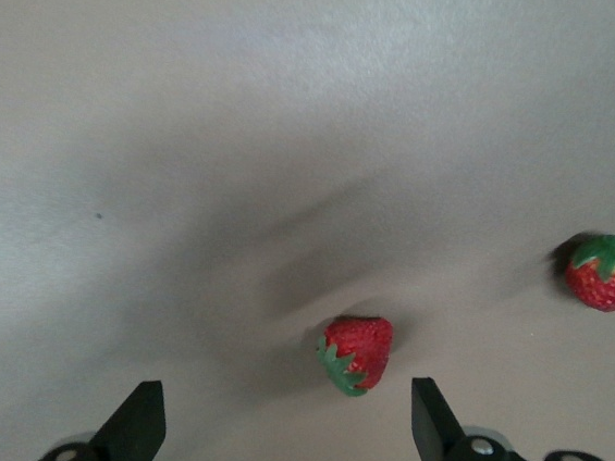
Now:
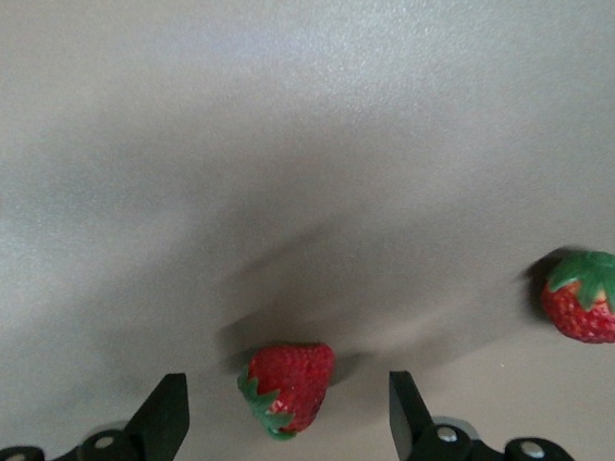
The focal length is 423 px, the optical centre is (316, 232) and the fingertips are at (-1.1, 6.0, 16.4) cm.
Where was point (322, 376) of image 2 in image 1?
[386, 343]
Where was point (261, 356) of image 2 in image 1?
[336, 326]
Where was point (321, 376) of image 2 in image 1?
[385, 343]
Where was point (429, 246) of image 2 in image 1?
[461, 230]
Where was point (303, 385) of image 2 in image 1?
[372, 350]
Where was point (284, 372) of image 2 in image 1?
[357, 339]
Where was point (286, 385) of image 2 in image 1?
[360, 350]
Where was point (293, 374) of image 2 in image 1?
[364, 341]
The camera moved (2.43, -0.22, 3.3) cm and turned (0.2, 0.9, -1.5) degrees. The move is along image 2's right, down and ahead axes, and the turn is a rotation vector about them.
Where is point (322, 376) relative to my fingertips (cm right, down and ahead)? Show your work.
Same point in image 1: (386, 343)
Lens distortion: small
Corrected for the turn = (386, 343) rotated by (-0.2, -0.9, 1.5) degrees = (376, 346)
Shift in x = 376 − 322 = 54 px
Pixels from centre = 376 − 316 = 60 px
Depth = (focal length × move right − pixels from centre × move ahead) ÷ shift = (423 × 2.43 − 60 × 3.3) ÷ 54 = (1027.89 − 198) ÷ 54 = 829.89 ÷ 54 = 15.4 cm
Right of the camera = (x − centre x) × depth ÷ focal length = (322 − 316) × 15.4 ÷ 423 = 0.2 cm
Down from the camera = (y − centre y) × depth ÷ focal length = (376 − 232) × 15.4 ÷ 423 = 5.2 cm
Offset = (right, down, depth) − fingertips = (0.2, 5.2, 15.4) − (-1.1, 6.0, 16.4) = (1.3, -0.8, -1.0) cm
Between the fingers? yes
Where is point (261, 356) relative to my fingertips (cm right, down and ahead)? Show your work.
Same point in image 1: (336, 326)
Lens distortion: small
Corrected for the turn = (336, 326) rotated by (-0.2, -0.9, 1.5) degrees = (327, 328)
Shift in x = 327 − 261 = 66 px
Pixels from centre = 327 − 316 = 11 px
Depth = (focal length × move right − pixels from centre × move ahead) ÷ shift = (423 × 2.43 − 11 × 3.3) ÷ 66 = (1027.89 − 36.3) ÷ 66 = 991.59 ÷ 66 = 15.0 cm
Right of the camera = (x − centre x) × depth ÷ focal length = (261 − 316) × 15.0 ÷ 423 = -2.0 cm
Down from the camera = (y − centre y) × depth ÷ focal length = (356 − 232) × 15.0 ÷ 423 = 4.4 cm
Offset = (right, down, depth) − fingertips = (-2.0, 4.4, 15.0) − (-1.1, 6.0, 16.4) = (-0.9, -1.6, -1.4) cm
Between the fingers? maybe
